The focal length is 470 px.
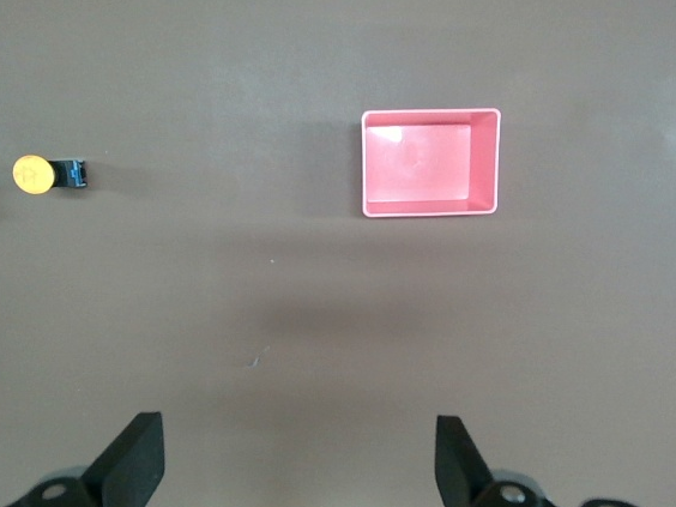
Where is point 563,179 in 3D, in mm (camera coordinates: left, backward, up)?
(-275, -564, 90)

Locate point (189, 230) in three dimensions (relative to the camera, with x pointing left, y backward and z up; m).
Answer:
(0.178, -0.556, 0.027)

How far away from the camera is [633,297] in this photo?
59.7 centimetres

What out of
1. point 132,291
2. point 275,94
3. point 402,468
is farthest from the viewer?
point 402,468

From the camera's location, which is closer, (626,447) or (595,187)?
(595,187)

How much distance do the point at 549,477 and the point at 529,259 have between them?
0.317m

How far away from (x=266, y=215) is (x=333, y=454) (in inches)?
13.13

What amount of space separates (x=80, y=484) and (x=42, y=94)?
544 millimetres

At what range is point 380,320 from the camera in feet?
1.928

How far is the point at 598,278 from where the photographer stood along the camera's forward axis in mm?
590

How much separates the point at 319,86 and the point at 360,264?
0.214 metres

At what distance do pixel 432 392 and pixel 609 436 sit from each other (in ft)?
0.858

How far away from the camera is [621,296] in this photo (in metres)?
0.596

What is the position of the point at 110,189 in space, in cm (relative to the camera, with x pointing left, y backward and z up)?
(26.7, -54.3, 7.5)

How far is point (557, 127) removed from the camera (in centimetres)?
55.2

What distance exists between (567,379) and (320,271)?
361mm

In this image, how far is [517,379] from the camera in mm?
611

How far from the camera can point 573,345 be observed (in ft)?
1.988

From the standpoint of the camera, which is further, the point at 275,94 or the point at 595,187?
the point at 595,187

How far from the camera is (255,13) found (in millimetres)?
514

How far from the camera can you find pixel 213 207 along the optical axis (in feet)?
1.810

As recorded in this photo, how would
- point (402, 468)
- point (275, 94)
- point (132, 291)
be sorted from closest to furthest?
point (275, 94), point (132, 291), point (402, 468)

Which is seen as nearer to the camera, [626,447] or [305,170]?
[305,170]
